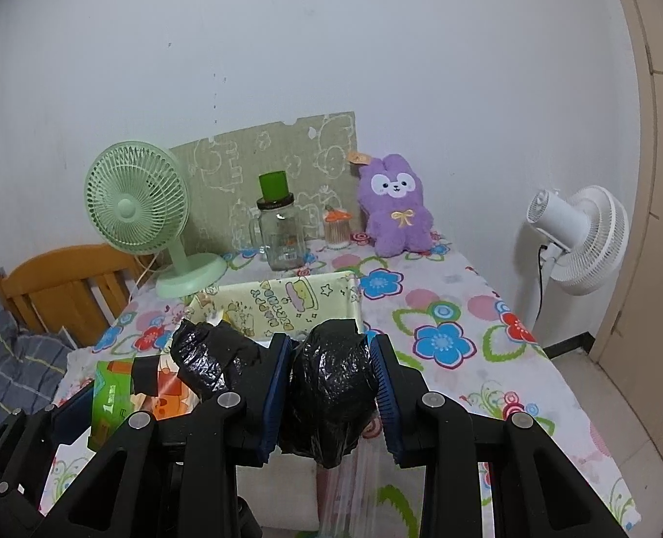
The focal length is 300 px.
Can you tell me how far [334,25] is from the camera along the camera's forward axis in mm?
485

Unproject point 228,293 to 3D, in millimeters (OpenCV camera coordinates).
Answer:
(-127, 30, 353)

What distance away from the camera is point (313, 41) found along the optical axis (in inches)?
19.73

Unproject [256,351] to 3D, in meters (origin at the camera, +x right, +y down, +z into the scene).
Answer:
(-0.030, 0.034, 0.116)

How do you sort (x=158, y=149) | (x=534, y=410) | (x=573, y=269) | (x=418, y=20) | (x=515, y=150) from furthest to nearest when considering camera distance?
(x=515, y=150) → (x=573, y=269) → (x=418, y=20) → (x=158, y=149) → (x=534, y=410)

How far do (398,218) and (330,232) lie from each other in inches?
5.87

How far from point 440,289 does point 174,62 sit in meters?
0.72

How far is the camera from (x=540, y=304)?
657 mm

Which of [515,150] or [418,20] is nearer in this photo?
[418,20]

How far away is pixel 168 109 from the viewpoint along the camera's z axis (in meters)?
0.54

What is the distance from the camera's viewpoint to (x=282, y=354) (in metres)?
0.10

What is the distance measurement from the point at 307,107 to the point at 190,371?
23.81 inches

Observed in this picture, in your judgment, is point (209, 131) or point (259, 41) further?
point (209, 131)

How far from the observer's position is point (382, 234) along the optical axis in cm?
56.6

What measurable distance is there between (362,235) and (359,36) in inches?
18.19

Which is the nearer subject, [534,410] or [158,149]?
[534,410]

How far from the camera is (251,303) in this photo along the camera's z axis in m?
0.36

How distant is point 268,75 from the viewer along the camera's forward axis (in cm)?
53.2

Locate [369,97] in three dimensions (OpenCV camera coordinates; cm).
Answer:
(8.4, -37.0, 57.0)

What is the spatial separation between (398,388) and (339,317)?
281 mm

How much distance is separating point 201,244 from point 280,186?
0.30 meters

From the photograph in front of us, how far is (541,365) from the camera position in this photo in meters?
0.28

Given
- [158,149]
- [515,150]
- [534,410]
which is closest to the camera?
[534,410]
